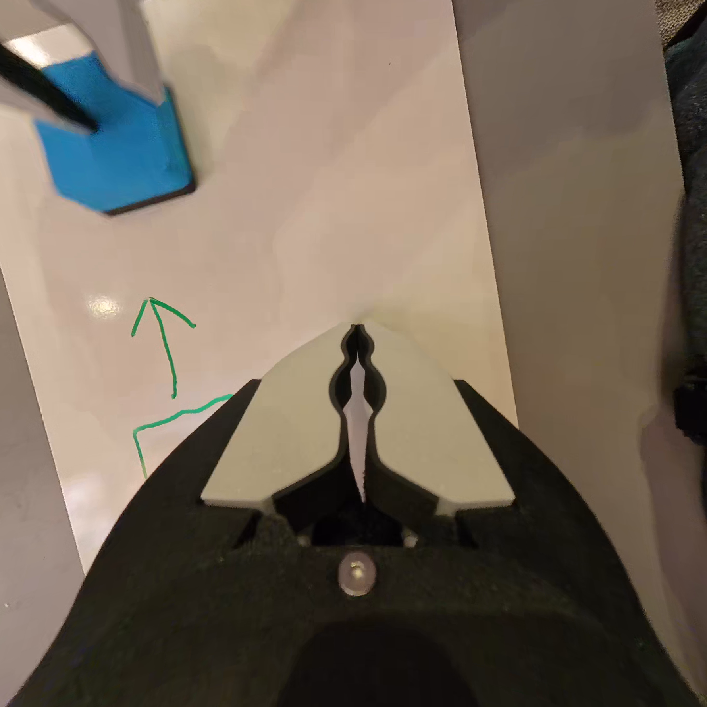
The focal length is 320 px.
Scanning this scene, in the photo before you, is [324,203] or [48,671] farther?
[324,203]

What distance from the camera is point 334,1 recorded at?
0.134 metres

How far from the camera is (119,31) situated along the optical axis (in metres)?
0.093

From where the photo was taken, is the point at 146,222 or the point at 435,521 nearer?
the point at 435,521

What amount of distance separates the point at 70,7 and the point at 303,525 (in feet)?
0.477

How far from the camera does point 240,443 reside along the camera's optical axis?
7.5 centimetres

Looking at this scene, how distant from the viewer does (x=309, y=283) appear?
0.146m

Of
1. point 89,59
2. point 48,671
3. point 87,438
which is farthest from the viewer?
point 87,438

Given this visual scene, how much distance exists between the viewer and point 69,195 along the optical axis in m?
0.133

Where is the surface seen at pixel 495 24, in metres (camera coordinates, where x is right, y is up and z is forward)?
(0.058, 0.134, 0.130)

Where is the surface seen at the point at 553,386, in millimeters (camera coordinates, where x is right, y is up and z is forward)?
(89, -15, 141)

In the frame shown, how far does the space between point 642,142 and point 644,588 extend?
0.195 m

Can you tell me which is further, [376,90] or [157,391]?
[157,391]

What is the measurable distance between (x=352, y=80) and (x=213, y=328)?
4.90 inches

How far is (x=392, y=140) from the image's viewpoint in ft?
0.451

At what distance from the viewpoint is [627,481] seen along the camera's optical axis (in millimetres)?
142

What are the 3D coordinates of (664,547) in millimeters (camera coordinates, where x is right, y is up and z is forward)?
(141, -88, 143)

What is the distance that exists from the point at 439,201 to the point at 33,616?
30.0 cm

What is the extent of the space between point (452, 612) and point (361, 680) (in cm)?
1.5

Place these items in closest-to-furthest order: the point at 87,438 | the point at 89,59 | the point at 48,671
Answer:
1. the point at 48,671
2. the point at 89,59
3. the point at 87,438

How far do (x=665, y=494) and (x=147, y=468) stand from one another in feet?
0.800

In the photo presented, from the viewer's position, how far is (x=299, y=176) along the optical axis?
0.142 m

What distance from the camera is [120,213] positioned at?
0.495ft
